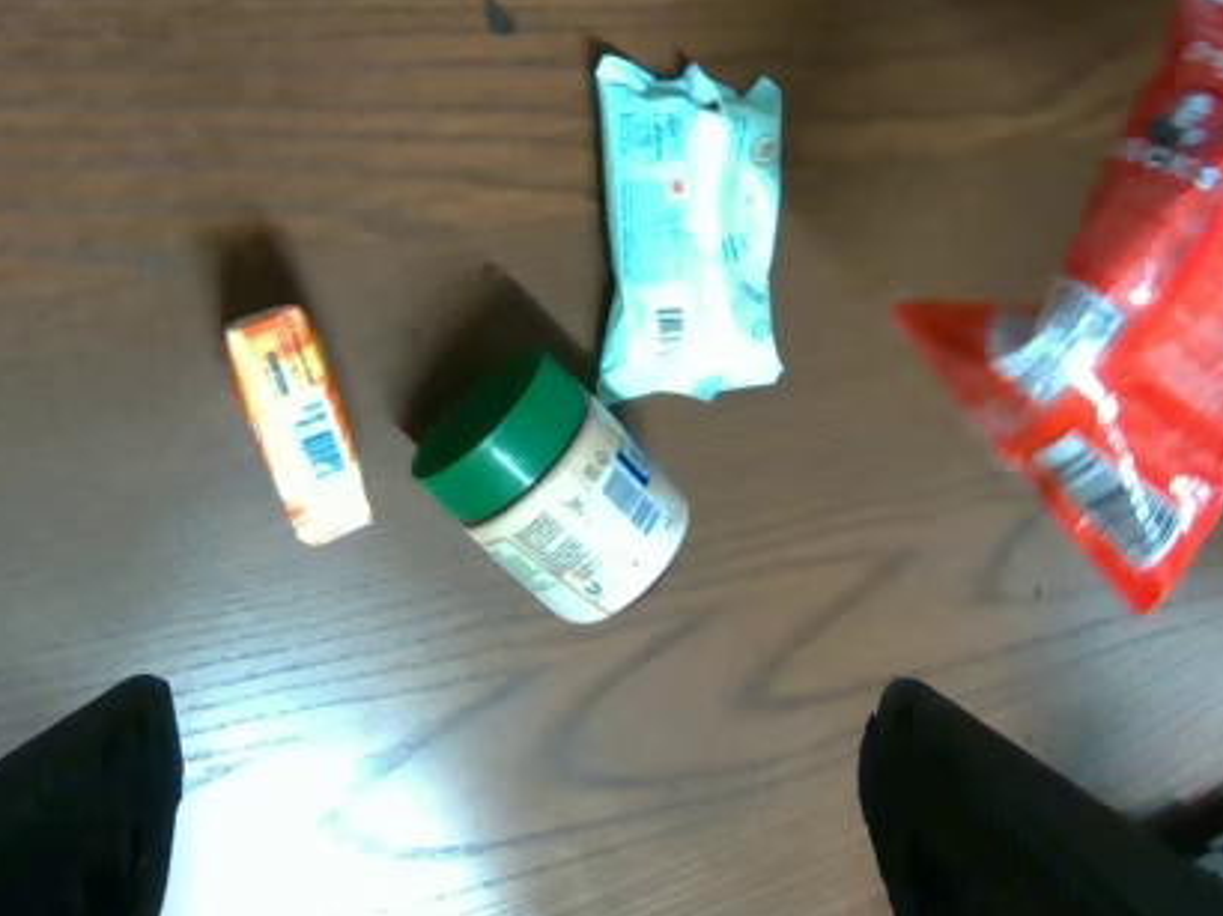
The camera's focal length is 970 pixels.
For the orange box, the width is 0.028m.
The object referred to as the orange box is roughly 0.074m long.
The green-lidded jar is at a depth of 0.320m.
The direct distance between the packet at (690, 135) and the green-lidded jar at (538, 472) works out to 0.150m.
